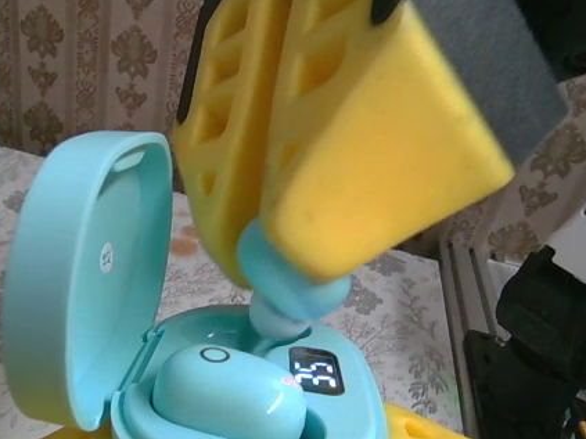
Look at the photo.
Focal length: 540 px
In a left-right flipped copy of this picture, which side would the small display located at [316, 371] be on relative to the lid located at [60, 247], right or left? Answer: left
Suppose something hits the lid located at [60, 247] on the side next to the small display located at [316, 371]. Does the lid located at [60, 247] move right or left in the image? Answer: left
